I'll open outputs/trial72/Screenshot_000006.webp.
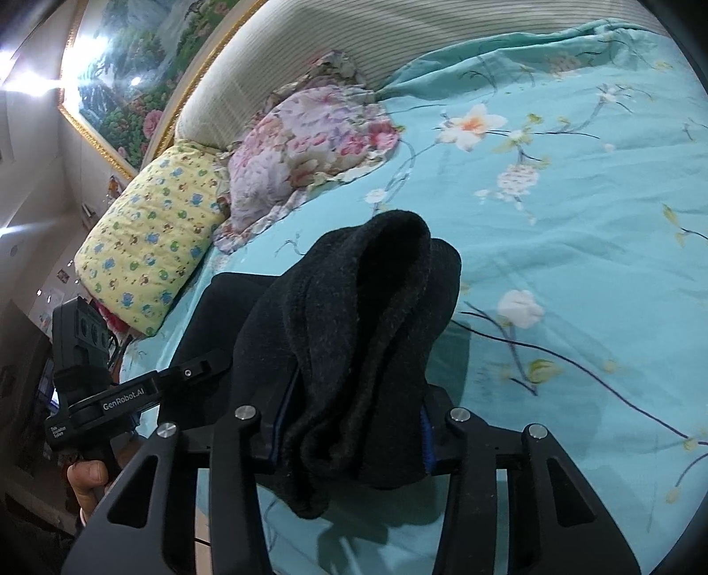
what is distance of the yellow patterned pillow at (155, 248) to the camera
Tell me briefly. 0.535m.
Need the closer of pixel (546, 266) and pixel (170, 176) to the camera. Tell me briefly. Pixel (546, 266) is the nearer one.
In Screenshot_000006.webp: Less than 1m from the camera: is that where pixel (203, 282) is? yes
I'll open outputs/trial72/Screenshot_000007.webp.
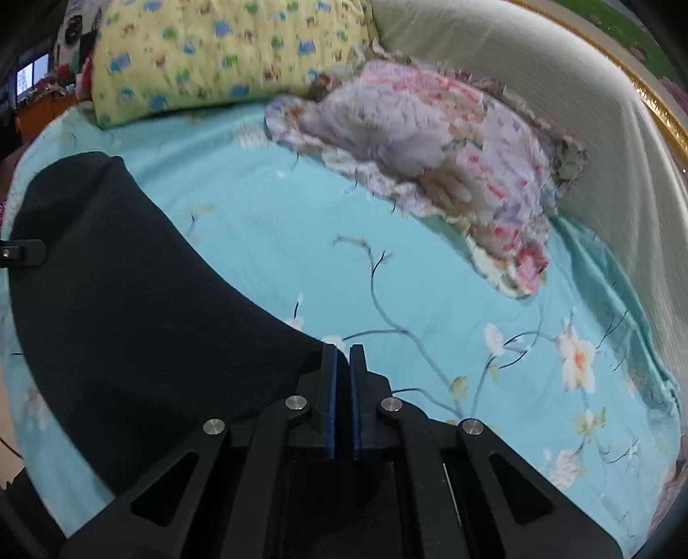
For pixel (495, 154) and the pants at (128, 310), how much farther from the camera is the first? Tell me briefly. 0.170m farther.
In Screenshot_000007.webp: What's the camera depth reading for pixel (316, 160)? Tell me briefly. Roughly 0.329m from the viewpoint.
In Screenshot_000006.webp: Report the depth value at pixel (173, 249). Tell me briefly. I'd say 0.556m.
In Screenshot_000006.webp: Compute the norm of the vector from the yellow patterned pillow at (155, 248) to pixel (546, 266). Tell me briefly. About 0.733m, straight-line.
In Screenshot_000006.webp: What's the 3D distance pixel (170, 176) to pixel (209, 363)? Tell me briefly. Straight line: 0.667m.
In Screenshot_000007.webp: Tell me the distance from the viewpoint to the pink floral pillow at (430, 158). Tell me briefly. Estimated at 0.297m.
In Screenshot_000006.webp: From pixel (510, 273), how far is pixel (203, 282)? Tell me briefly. Straight line: 0.567m.
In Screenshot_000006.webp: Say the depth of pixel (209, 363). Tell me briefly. Looks like 0.186m.
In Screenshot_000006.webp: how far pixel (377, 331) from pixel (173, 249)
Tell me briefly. My estimate is 0.655m.
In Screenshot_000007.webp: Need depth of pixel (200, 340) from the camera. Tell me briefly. Looks like 0.118m.
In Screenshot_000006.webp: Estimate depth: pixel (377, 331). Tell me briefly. Looks like 0.092m.
